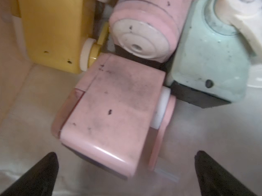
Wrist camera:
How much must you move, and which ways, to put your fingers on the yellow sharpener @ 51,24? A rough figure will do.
left 67 mm, then up 76 mm, then forward 70 mm
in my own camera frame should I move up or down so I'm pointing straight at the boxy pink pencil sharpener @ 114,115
up
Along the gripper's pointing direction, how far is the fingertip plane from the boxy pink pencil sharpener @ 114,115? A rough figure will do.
11 mm
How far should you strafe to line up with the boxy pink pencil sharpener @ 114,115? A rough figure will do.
left 8 mm
